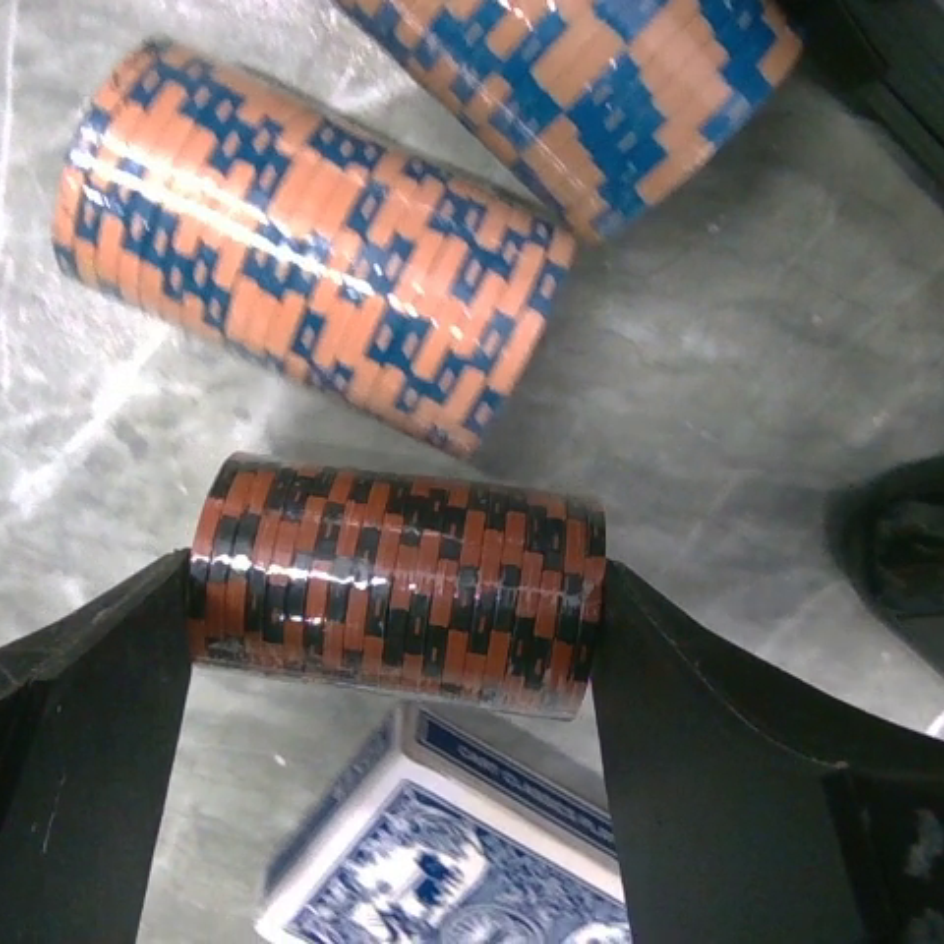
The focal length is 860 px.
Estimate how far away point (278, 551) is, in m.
0.133
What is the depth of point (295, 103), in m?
0.123
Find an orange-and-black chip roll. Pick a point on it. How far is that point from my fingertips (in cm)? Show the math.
Where the fingertips would meet: pixel (391, 575), depth ≈ 14.9 cm
Orange-and-black chip roll: pixel (396, 575), depth ≈ 13.2 cm
Ahead = object depth - fingertip depth = 13.2 - 14.9 = -1.7 cm
Right of the fingertips ≈ 0.1 cm
Down from the fingertips ≈ -0.2 cm
Distance = sqrt(ahead^2 + right^2 + down^2) = sqrt((-1.7)^2 + 0.1^2 + (-0.2)^2) = 1.7 cm
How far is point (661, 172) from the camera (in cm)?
10.9
